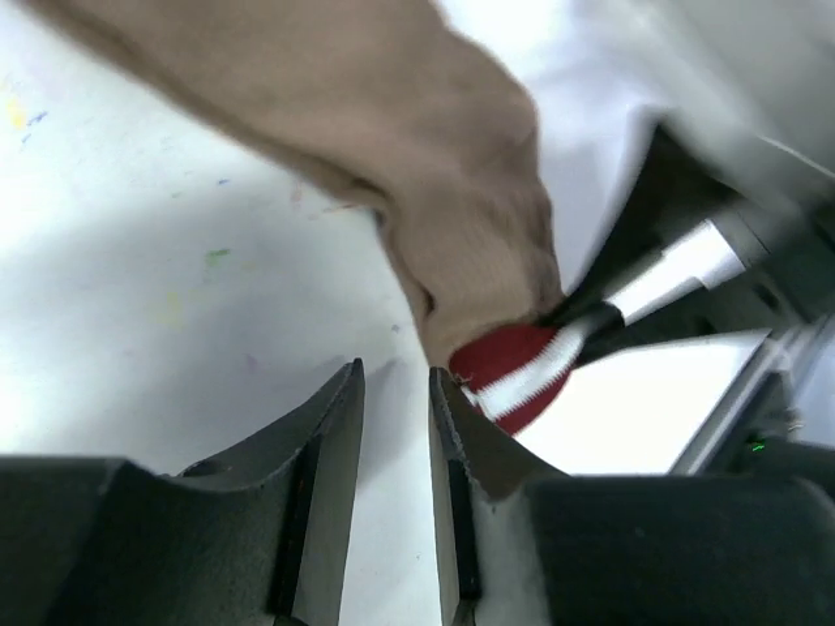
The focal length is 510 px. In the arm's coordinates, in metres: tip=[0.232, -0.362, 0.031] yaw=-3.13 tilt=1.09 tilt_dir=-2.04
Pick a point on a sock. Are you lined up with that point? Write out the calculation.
Sock: pixel (505, 372)
Spot straight below the gripper: (351, 371)
Error right in the image ~ 0.051 m
Error up in the image ~ -0.002 m
Image right, in the arm's axes = (cos(yaw), sin(yaw)) = (cos(-3.13), sin(-3.13)) = (-1.000, -0.012)
Image up, in the arm's axes = (-sin(yaw), cos(yaw)) = (0.012, -1.000)
Move = error right * image right + error up * image up = 0.051 * (-1.000, -0.012) + (-0.002) * (0.012, -1.000) = (-0.051, 0.001) m
New position = tip + move = (0.232, -0.362) + (-0.051, 0.001) = (0.181, -0.361) m
Length of the move = sqrt((-0.051)**2 + 0.001**2) = 0.051 m
Lined up (within 0.02 m)? 0.051 >= 0.02, so no
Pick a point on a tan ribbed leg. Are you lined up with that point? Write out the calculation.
Tan ribbed leg: pixel (360, 94)
Spot straight below the gripper: (351, 371)
Error right in the image ~ -0.003 m
Error up in the image ~ 0.089 m
Image right, in the arm's axes = (cos(yaw), sin(yaw)) = (cos(-3.13), sin(-3.13)) = (-1.000, -0.012)
Image up, in the arm's axes = (-sin(yaw), cos(yaw)) = (0.012, -1.000)
Move = error right * image right + error up * image up = -0.003 * (-1.000, -0.012) + 0.089 * (0.012, -1.000) = (0.004, -0.089) m
New position = tip + move = (0.232, -0.362) + (0.004, -0.089) = (0.236, -0.451) m
Length of the move = sqrt(0.004**2 + (-0.089)**2) = 0.089 m
Lined up (within 0.02 m)? 0.089 >= 0.02, so no
